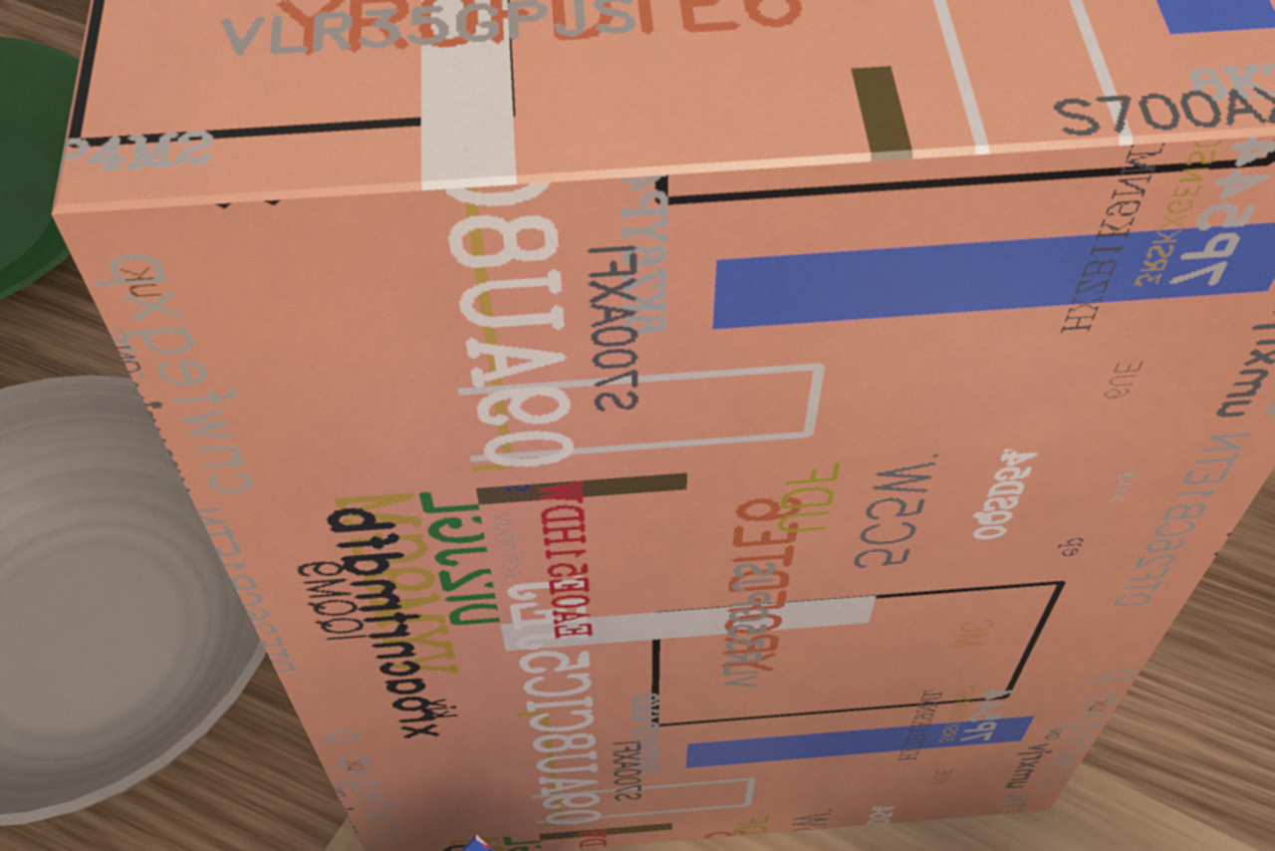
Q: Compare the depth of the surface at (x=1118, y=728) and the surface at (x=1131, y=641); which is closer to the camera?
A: the surface at (x=1131, y=641)
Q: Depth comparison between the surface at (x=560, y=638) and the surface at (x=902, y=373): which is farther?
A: the surface at (x=560, y=638)
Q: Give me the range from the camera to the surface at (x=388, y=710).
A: ~32.5 centimeters
